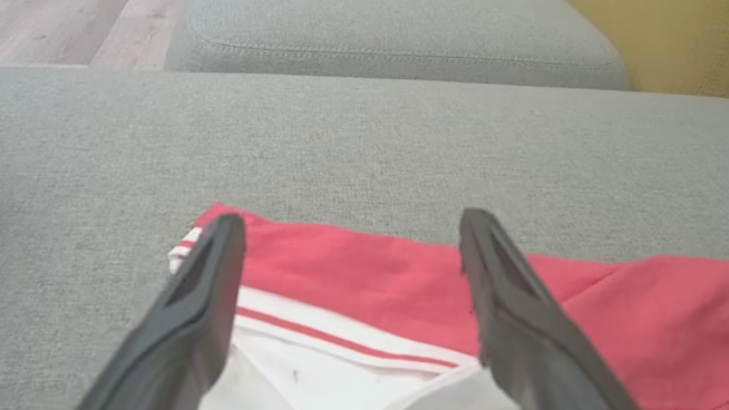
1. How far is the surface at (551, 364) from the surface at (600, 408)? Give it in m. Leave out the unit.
0.008
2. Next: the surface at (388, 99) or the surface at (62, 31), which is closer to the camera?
surface at (388, 99)
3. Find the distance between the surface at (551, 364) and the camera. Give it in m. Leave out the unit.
0.073
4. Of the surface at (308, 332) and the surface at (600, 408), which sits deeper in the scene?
surface at (308, 332)
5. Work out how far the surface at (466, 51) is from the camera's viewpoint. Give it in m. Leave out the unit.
0.608
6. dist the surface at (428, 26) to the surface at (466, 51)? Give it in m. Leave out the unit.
0.054
